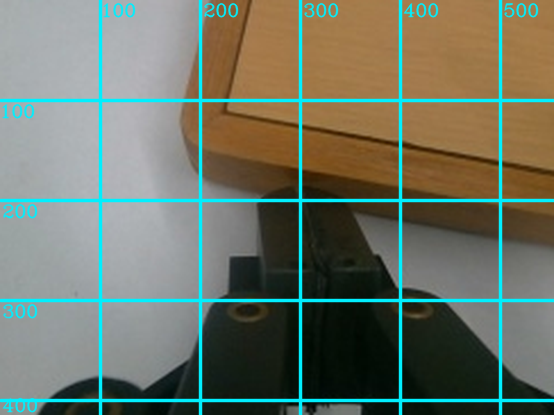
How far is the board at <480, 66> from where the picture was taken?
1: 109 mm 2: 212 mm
1
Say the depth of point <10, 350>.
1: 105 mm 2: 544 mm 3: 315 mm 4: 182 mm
1
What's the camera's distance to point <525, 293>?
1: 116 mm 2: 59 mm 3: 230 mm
1
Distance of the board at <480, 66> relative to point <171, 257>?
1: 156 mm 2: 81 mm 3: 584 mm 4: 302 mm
2
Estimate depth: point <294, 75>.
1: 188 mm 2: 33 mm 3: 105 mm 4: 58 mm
3
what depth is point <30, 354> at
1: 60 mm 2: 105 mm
2
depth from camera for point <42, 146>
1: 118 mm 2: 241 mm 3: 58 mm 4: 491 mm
1
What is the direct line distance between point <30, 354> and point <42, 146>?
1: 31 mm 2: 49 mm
2
